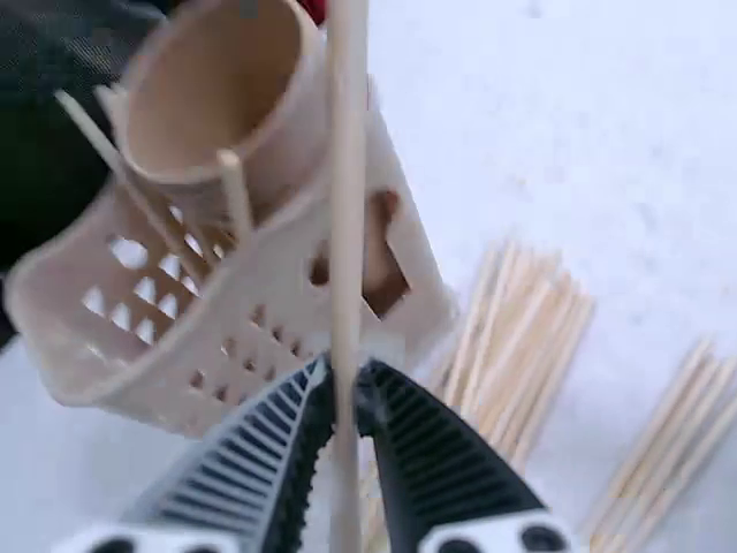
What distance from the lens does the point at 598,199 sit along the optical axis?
0.923 feet

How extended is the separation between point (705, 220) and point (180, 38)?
253mm

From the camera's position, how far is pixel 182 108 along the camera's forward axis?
0.19 m

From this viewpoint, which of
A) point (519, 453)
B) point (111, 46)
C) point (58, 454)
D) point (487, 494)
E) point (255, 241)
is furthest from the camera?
point (111, 46)

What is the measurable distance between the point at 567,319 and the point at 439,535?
205 millimetres

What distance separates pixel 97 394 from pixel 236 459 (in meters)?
0.08

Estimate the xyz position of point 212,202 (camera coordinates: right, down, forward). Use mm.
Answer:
(-44, -20, 159)

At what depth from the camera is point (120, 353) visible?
21.5cm

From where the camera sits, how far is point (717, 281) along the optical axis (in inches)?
9.80

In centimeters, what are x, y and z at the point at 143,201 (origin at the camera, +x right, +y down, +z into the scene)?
(-7.8, -2.5, 19.2)

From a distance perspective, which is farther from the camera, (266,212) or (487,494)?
(266,212)

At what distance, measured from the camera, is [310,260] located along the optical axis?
0.599ft

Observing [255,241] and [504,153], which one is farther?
[504,153]

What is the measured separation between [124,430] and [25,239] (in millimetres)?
327

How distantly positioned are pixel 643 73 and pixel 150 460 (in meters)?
0.37

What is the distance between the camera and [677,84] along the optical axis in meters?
0.29

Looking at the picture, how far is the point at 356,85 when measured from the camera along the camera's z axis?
0.362ft

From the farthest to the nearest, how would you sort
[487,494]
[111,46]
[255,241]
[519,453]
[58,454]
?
[111,46] > [58,454] > [519,453] > [255,241] > [487,494]

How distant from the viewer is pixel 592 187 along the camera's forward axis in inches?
11.22

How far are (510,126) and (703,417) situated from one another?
0.599 feet

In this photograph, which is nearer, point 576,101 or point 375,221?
point 375,221

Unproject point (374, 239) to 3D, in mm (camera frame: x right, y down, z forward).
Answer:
(7, -13, 213)

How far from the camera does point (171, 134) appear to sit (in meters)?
0.19
